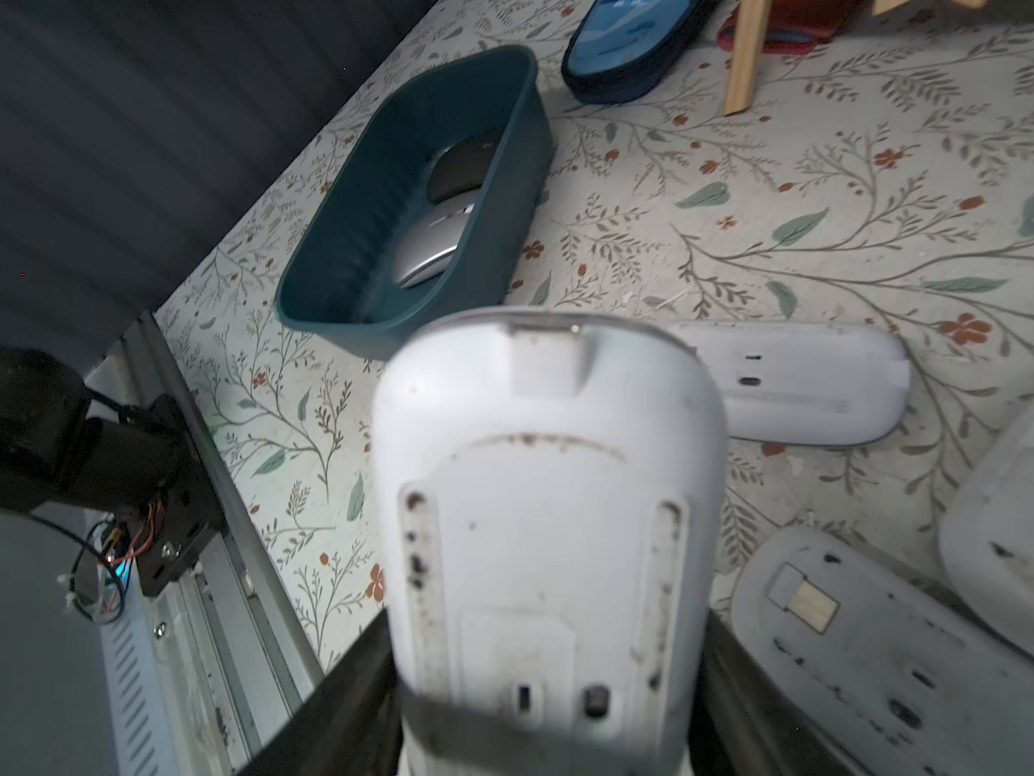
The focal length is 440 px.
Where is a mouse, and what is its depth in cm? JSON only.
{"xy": [424, 249], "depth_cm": 33.1}
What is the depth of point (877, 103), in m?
0.256
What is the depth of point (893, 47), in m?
0.269
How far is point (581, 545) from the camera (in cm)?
5.7
